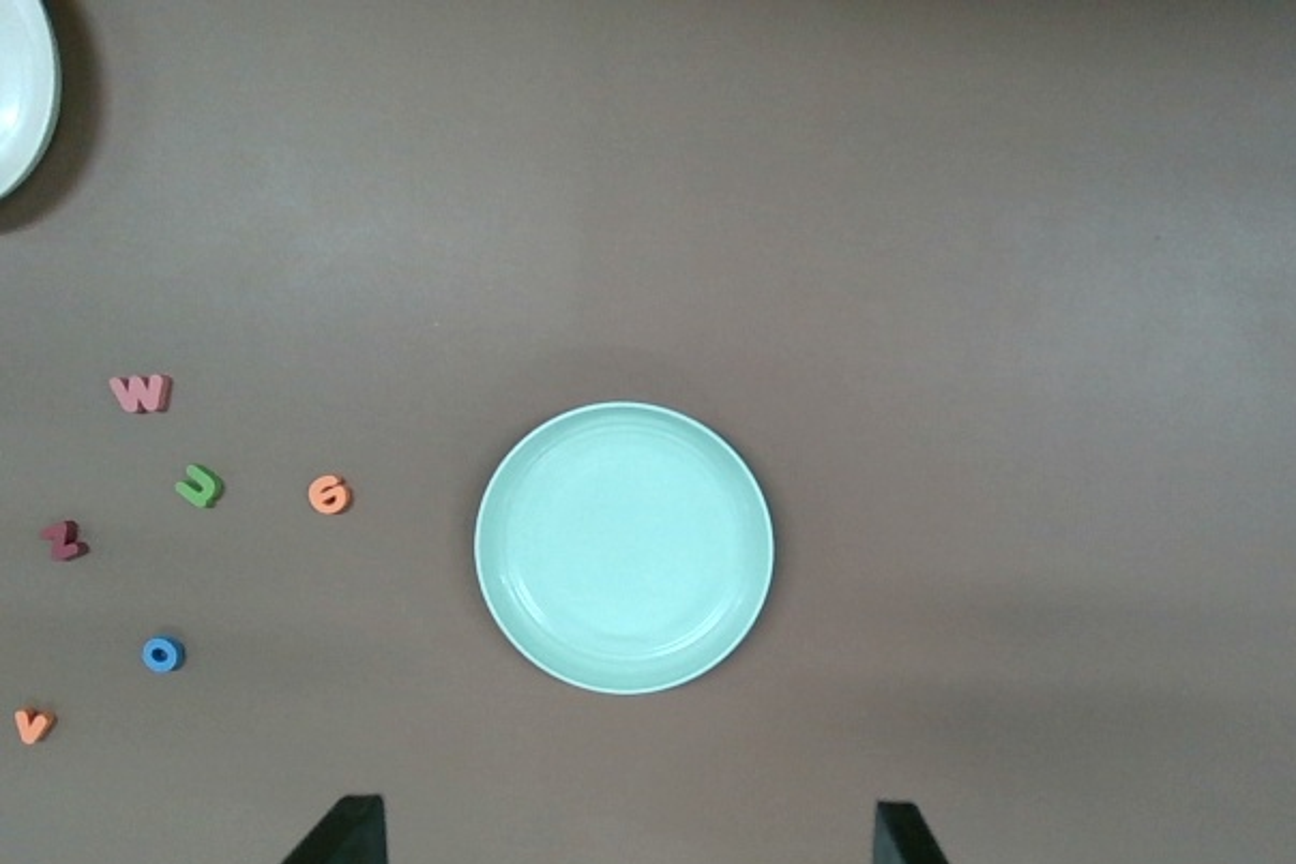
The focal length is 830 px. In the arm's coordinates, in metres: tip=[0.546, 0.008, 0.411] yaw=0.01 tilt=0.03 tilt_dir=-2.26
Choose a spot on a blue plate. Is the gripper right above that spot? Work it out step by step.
Blue plate: pixel (623, 519)
Where the gripper would land: (682, 522)
Offset right in the image ≈ -0.040 m
Offset up in the image ≈ 0.001 m
Image right, in the arm's axes = (cos(yaw), sin(yaw)) = (cos(0.01), sin(0.01)) = (1.000, 0.010)
Image up, in the arm's axes = (-sin(yaw), cos(yaw)) = (-0.010, 1.000)
Move = offset right × image right + offset up × image up = -0.040 × (1.000, 0.010) + 0.001 × (-0.010, 1.000) = (-0.040, 0.001) m
Goal = tip + move = (0.546, 0.008) + (-0.040, 0.001) = (0.506, 0.009) m
Length of the move = √((-0.040)² + 0.001²) = 0.040 m
Lined up (within 0.02 m)? 0.040 ≥ 0.02, so no
